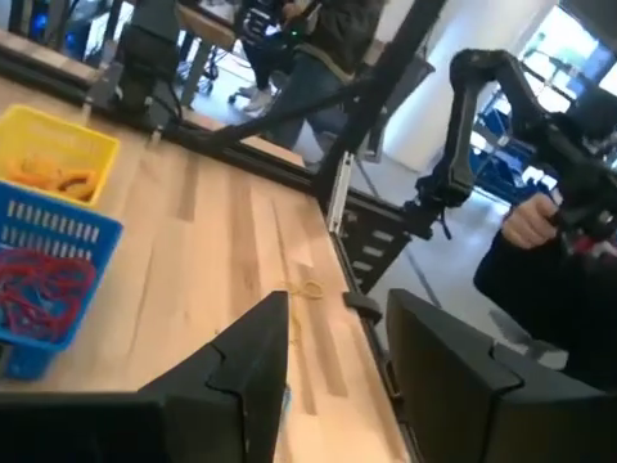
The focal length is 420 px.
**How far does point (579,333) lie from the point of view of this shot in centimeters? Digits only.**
57.8

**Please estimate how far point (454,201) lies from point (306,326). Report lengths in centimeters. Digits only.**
50.4

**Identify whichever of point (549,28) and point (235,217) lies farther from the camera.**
point (549,28)

